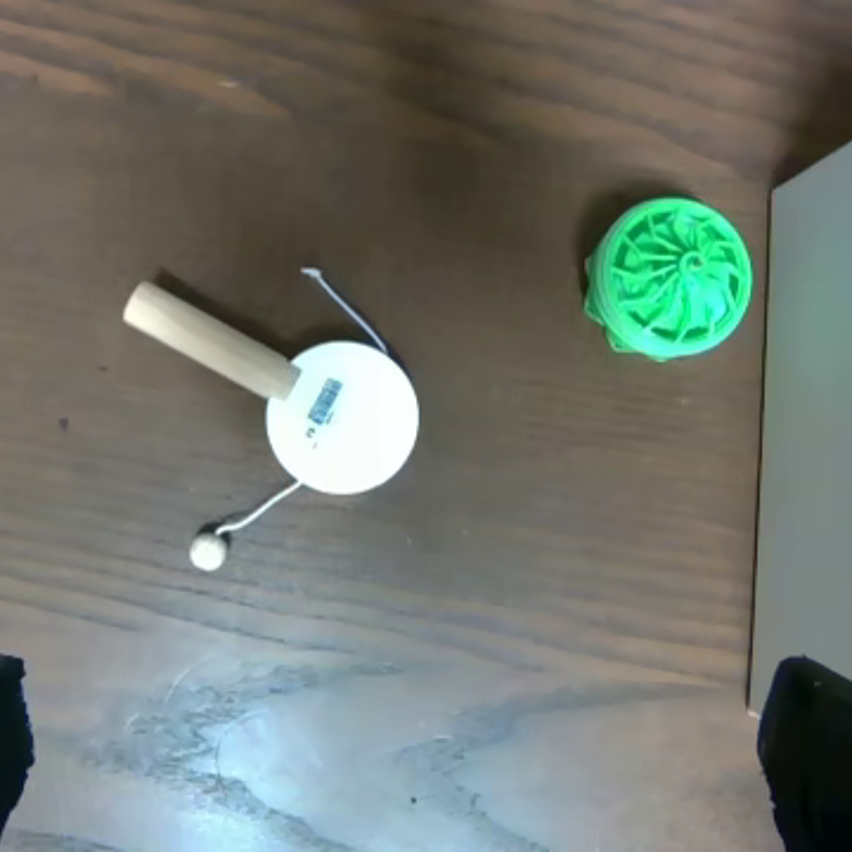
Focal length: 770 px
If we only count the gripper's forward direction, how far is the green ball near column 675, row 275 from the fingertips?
I'd say 17.1cm.

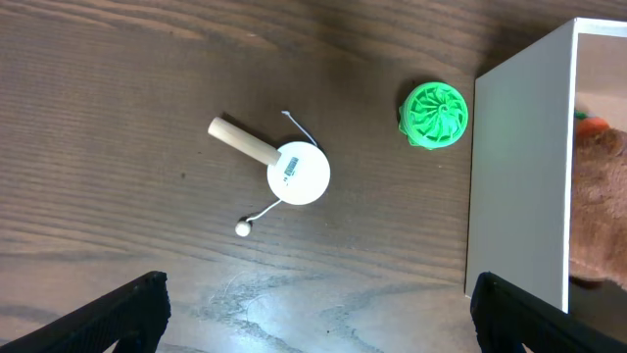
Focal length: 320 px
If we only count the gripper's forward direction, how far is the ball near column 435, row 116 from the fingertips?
I'd say 17.0cm.

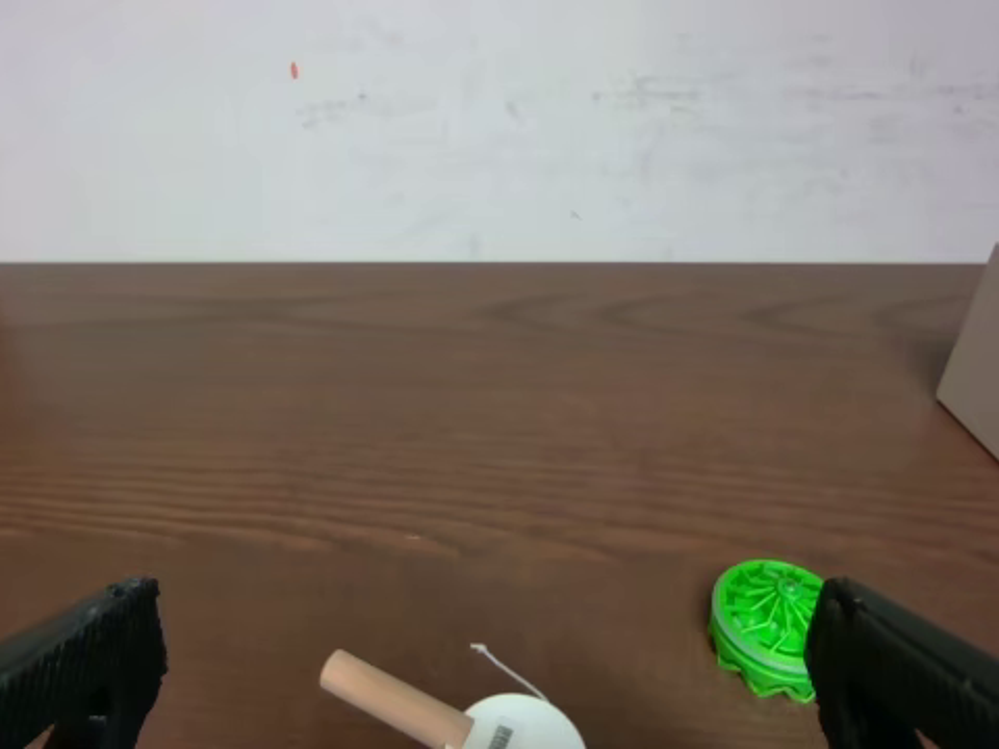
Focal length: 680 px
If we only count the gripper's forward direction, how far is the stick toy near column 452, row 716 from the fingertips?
I'd say 9.1cm.

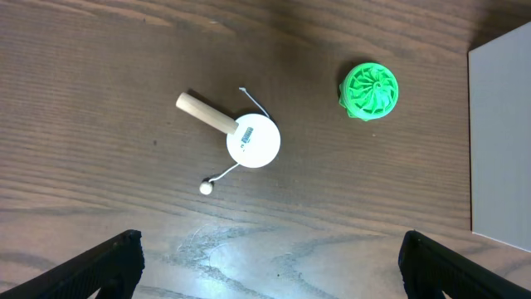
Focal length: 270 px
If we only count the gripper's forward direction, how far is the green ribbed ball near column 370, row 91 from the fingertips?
I'd say 17.0cm.

